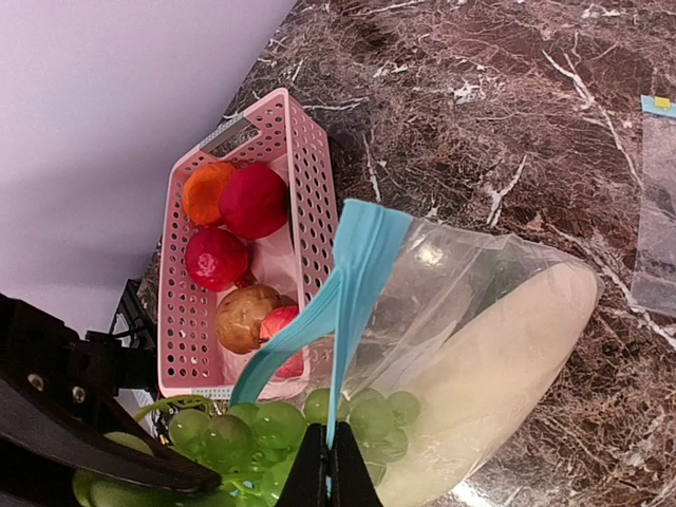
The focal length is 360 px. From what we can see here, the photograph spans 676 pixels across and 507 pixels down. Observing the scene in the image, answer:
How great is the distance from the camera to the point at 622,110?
220 millimetres

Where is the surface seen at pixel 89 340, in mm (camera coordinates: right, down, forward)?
(-316, 114, 398)

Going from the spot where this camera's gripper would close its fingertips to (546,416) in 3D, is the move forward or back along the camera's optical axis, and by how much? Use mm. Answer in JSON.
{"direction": "forward", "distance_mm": 119}

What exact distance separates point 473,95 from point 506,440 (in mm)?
304

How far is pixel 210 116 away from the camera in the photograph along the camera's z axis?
595 mm

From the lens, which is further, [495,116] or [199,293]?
[199,293]

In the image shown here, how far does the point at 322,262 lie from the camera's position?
1.010 feet

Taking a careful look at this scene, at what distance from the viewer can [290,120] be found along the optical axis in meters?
0.326

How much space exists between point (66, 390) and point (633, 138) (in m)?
0.392

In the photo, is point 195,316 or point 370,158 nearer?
point 370,158

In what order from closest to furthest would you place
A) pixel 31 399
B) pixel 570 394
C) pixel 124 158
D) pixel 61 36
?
pixel 31 399 → pixel 570 394 → pixel 61 36 → pixel 124 158

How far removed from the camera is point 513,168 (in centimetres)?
27.3

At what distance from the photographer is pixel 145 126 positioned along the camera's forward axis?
0.525 m

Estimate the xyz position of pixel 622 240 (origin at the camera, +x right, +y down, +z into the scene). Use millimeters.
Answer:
(219, -10, 208)

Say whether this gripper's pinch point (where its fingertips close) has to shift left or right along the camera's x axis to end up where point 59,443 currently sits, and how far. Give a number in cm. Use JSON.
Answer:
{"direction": "left", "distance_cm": 7.1}

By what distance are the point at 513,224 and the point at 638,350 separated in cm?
14.0

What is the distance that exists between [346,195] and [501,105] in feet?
0.588

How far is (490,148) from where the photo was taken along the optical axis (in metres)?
0.289

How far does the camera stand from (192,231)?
0.439 meters

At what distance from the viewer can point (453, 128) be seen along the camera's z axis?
1.032 feet

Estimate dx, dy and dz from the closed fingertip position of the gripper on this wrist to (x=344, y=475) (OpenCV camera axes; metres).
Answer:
(0.003, -0.005, -0.027)

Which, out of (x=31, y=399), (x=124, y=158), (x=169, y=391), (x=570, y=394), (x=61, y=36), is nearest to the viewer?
(x=31, y=399)

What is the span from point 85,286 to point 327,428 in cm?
66.7

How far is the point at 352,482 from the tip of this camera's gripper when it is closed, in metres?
0.031

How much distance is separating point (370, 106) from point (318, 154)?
88 millimetres

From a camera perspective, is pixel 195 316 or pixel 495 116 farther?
pixel 195 316

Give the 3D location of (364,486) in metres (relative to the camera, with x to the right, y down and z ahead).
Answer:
(0.007, 0.047, 0.063)
